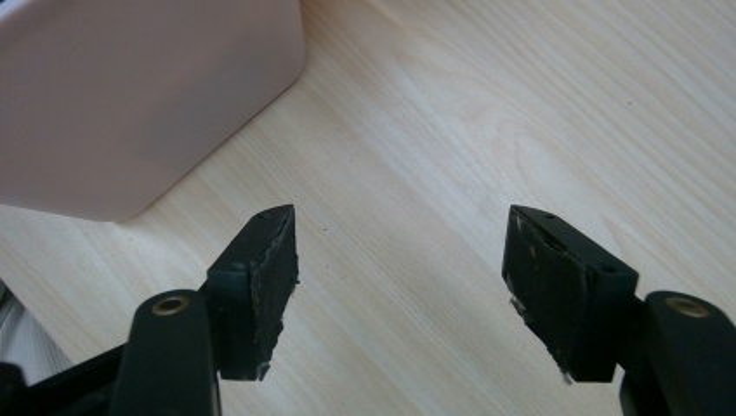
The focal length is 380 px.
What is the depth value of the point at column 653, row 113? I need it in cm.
Roughly 23.1 cm.
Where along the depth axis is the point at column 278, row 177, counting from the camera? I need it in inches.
Roughly 8.3 in.
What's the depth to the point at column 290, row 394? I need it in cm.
Roughly 19.2 cm.
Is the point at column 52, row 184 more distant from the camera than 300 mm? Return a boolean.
False
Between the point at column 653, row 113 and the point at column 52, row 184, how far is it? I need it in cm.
Roughly 31.2 cm.
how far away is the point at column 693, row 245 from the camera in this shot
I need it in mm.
Roughly 219 mm.
